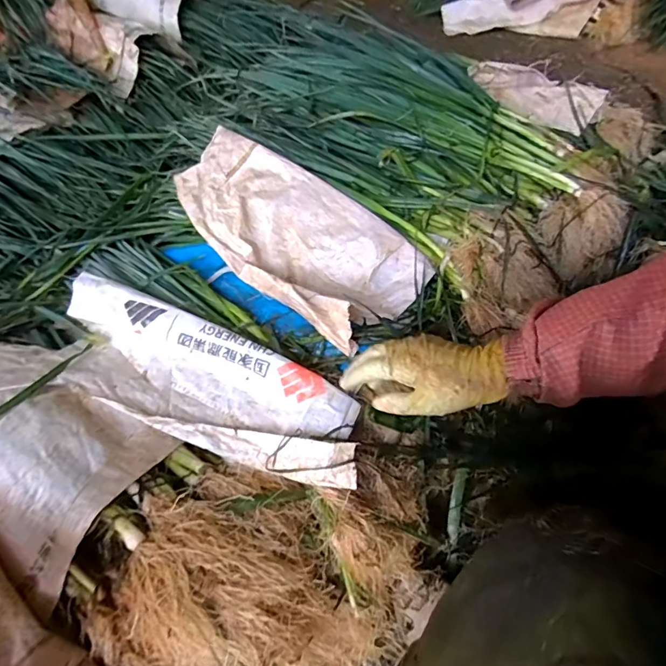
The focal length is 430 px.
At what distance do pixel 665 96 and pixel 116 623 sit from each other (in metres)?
1.798

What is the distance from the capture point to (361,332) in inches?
23.31

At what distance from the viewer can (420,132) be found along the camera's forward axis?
733 millimetres

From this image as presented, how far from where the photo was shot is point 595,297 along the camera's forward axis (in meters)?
0.348

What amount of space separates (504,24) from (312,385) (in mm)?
1801

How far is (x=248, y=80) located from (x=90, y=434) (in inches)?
28.45

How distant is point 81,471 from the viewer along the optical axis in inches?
18.56

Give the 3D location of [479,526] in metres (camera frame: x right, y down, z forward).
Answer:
(0.211, 0.279, 0.621)

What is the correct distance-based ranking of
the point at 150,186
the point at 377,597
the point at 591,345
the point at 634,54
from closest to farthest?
1. the point at 591,345
2. the point at 377,597
3. the point at 150,186
4. the point at 634,54

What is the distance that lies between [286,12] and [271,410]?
3.689 feet

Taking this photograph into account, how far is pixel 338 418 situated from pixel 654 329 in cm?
32.4

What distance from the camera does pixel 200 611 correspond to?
15.43 inches

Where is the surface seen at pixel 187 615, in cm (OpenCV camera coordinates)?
(-13.1, 25.5, 38.9)

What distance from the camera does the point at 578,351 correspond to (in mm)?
338

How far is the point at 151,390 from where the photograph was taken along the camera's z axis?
23.06 inches

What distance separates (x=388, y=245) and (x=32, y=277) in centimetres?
69.6

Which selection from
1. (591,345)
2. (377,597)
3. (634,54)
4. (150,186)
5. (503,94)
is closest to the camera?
(591,345)

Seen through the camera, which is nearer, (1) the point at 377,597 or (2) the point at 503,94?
(1) the point at 377,597

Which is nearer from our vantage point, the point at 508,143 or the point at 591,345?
the point at 591,345

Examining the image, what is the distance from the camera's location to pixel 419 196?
67.8 cm

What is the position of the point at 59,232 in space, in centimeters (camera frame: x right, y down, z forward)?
(-56.9, -20.9, 89.5)

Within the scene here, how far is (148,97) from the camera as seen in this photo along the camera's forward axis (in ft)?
3.449

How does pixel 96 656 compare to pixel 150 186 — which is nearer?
pixel 96 656
